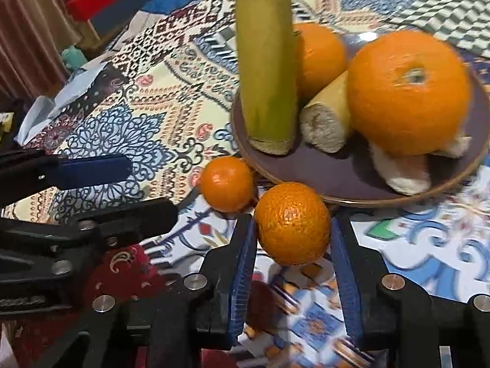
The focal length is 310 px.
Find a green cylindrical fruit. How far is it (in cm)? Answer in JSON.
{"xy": [264, 20], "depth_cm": 16.4}
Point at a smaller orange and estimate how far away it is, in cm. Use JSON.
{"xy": [226, 183], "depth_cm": 16.7}
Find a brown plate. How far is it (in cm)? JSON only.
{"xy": [344, 178], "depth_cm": 17.5}
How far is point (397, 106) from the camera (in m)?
0.124
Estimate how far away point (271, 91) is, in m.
0.178
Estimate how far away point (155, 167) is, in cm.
21.1
